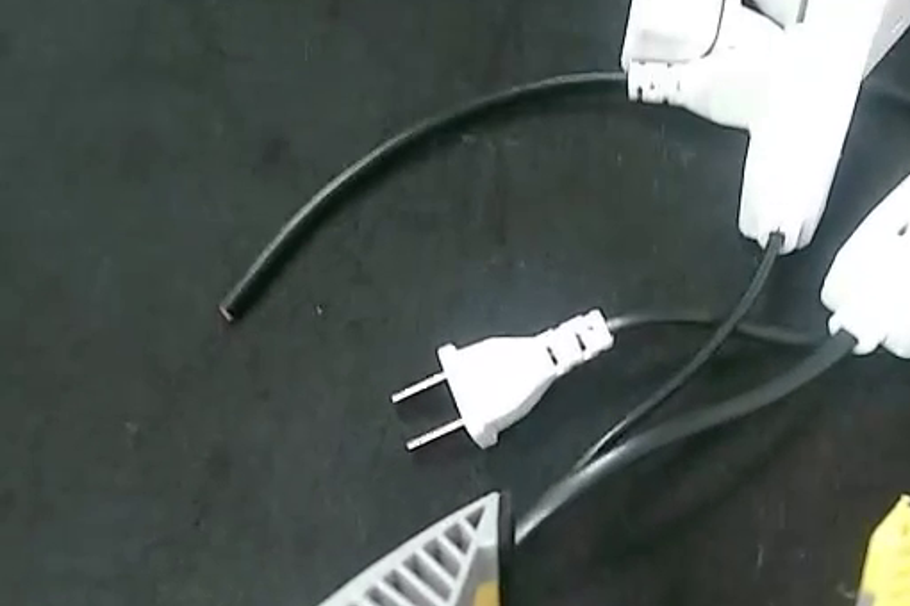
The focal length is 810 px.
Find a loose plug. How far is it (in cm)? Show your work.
Position in the image: (507, 376)
Edges: (495, 338), (515, 423)
Size in the image = sqrt((515 - 495)^2 + (423 - 338)^2) = 87 px
Actual size: about 2.0 cm
Distance = focal length * actual size / size in the image = 810 * 2.0 / 87 = 18.6 cm
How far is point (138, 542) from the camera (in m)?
0.181
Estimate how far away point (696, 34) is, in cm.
20.5
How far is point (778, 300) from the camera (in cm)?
20.2
